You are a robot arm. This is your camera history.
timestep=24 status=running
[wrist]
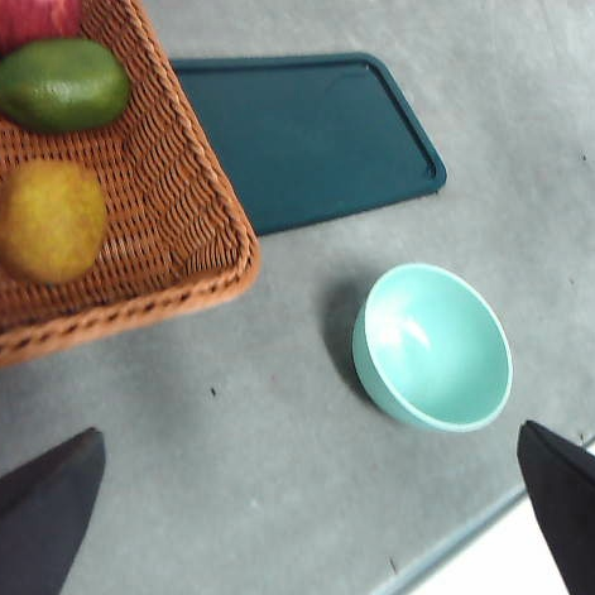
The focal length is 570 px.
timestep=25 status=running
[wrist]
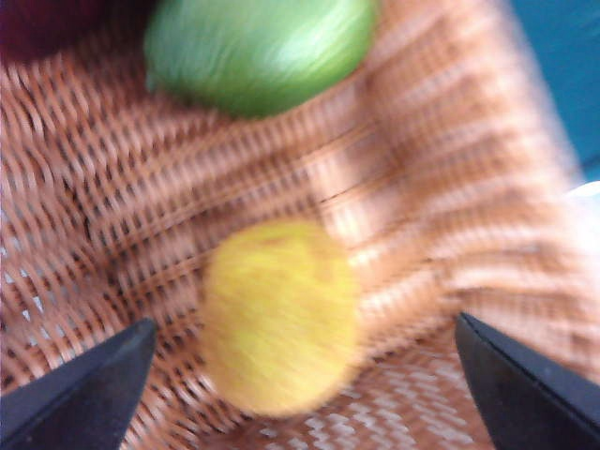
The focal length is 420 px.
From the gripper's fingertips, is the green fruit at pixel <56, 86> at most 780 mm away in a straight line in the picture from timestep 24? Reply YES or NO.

YES

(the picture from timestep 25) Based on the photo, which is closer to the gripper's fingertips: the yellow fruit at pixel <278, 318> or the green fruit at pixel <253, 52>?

The yellow fruit

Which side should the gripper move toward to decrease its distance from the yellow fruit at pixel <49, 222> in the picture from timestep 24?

Left

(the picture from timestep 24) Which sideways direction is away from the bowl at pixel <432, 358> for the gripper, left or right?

Left

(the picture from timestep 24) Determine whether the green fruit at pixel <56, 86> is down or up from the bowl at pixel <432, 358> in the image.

Up

